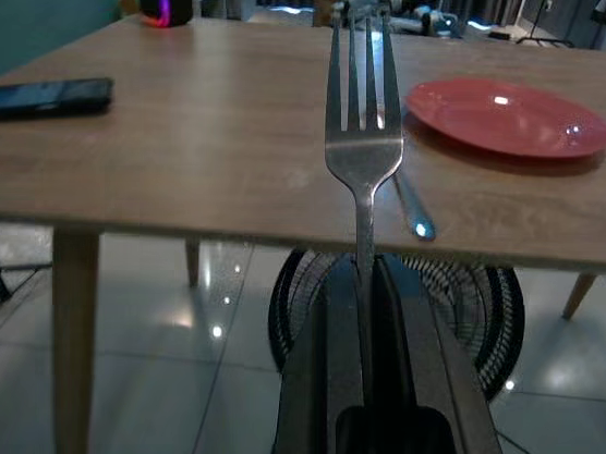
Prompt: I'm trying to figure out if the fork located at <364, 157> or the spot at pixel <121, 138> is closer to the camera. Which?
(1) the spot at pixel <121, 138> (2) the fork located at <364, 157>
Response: (2)

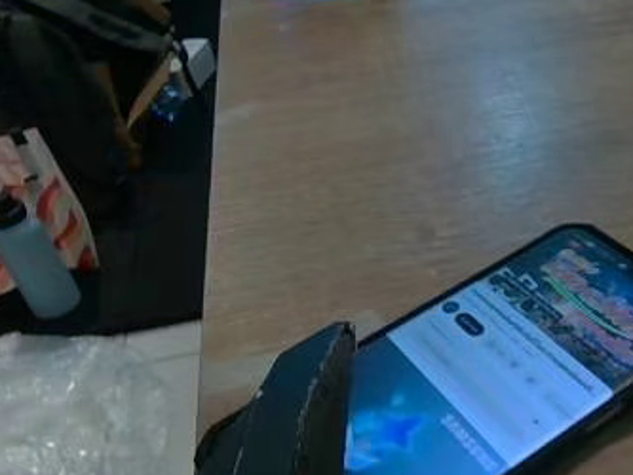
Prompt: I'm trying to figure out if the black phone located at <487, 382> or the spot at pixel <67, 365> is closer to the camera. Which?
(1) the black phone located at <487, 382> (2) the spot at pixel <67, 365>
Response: (1)

